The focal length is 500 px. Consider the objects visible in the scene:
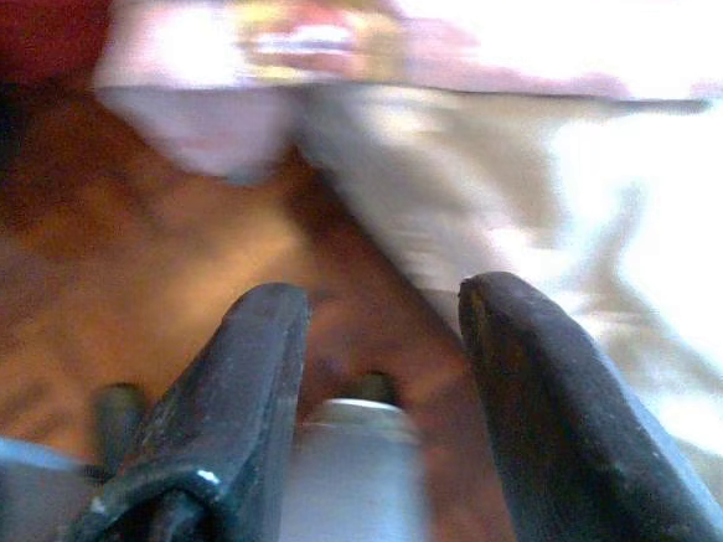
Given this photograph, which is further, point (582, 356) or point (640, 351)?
point (640, 351)

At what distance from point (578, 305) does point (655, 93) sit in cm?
11.2

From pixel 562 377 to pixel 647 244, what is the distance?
228 millimetres

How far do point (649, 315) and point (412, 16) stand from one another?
7.66 inches

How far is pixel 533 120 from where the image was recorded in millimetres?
249

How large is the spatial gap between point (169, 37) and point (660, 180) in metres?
0.252

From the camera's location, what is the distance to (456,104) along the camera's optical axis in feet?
0.845

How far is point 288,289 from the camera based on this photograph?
0.299 feet

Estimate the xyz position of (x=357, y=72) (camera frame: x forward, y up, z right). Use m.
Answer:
(0.248, 0.100, -0.002)

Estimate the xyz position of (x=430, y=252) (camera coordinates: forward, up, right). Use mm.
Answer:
(353, 13, 49)

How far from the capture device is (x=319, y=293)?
67.0cm

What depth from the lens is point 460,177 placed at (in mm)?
274

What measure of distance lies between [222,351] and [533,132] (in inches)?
8.94

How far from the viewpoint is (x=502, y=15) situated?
9.09 inches

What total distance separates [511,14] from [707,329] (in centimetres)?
18.8

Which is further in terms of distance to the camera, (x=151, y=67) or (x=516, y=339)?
(x=151, y=67)

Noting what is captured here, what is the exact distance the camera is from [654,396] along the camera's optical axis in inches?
10.61

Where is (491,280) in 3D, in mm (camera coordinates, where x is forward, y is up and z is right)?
(94, -2, 25)

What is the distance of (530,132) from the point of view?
0.252 meters

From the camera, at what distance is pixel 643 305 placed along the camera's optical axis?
259 mm

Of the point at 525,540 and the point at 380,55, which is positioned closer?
the point at 525,540
